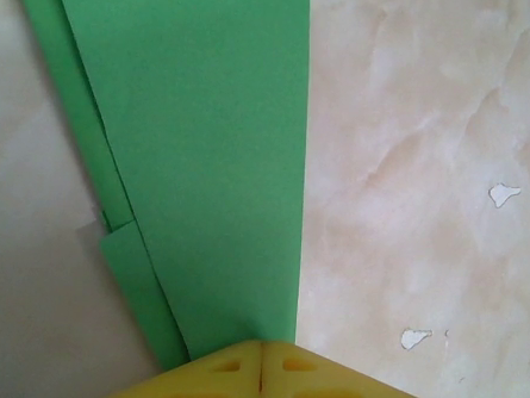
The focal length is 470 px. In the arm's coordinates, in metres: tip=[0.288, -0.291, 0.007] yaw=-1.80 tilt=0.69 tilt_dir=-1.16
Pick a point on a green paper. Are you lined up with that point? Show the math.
Green paper: pixel (124, 249)
Going straight down, the gripper lands at: (256, 363)
Gap right in the image ≈ -0.028 m
Gap up in the image ≈ 0.026 m
Image right, in the arm's axes = (cos(yaw), sin(yaw)) = (cos(-1.80), sin(-1.80)) = (-0.227, -0.974)
Image up, in the arm's axes = (-sin(yaw), cos(yaw)) = (0.974, -0.227)
Move = gap right × image right + gap up × image up = -0.028 × (-0.227, -0.974) + 0.026 × (0.974, -0.227) = (0.032, 0.021) m
Target = tip + move = (0.288, -0.291) + (0.032, 0.021) = (0.320, -0.270) m
Length of the move = √(0.032² + 0.021²) = 0.038 m
Lined up (within 0.02 m)? 0.038 ≥ 0.02, so no
